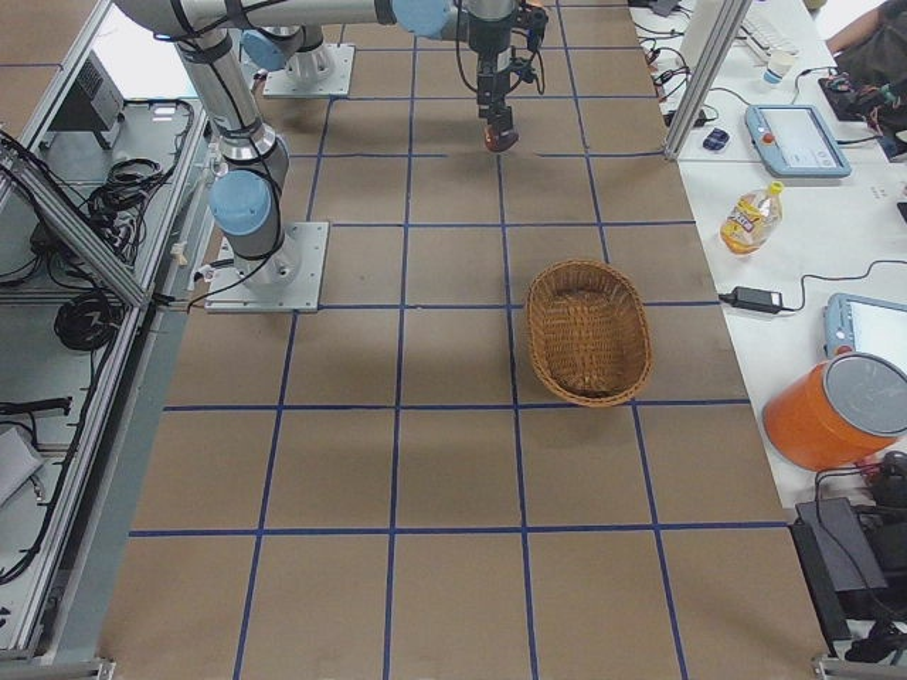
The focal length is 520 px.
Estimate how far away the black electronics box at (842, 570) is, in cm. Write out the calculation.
Physical size: about 13.4 cm
Edges: (803, 581), (881, 560)
Apparent size = sqrt((881 - 803)^2 + (581 - 560)^2) = 81 px
Distance from the camera = focal length * physical size / apparent size = 520 * 13.4 / 81 = 86.0 cm
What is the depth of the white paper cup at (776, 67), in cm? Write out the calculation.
Physical size: about 10.7 cm
Edges: (768, 82), (783, 52)
Apparent size = sqrt((783 - 768)^2 + (82 - 52)^2) = 34 px
Distance from the camera = focal length * physical size / apparent size = 520 * 10.7 / 34 = 163.6 cm
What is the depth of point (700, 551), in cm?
92.7
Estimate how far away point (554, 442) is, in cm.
102.7
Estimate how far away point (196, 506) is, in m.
0.972
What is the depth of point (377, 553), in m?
0.929
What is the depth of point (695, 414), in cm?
105.2
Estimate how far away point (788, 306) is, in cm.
126.1
